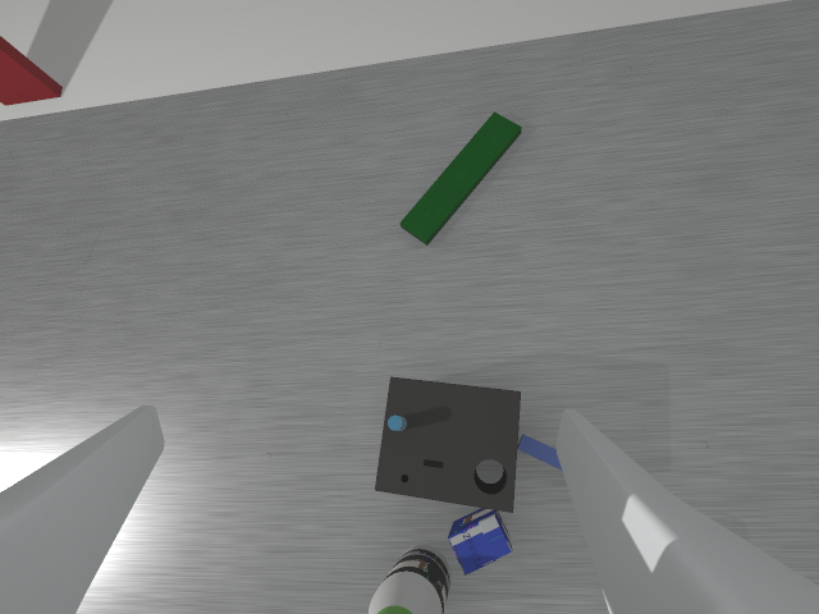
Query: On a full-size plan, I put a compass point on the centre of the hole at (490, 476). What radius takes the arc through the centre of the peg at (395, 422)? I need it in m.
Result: 0.072
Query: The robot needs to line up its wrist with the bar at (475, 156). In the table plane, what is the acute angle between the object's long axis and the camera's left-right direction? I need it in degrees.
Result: 50
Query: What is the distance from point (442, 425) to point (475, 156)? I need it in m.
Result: 0.267
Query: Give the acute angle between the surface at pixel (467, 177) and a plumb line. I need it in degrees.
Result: 89
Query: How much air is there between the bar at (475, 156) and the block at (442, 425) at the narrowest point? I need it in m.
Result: 0.137
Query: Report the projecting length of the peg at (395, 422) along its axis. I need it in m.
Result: 0.019
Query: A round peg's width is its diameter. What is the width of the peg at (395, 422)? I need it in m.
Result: 0.010
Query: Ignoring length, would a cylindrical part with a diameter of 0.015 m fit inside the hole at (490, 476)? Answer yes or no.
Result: Yes
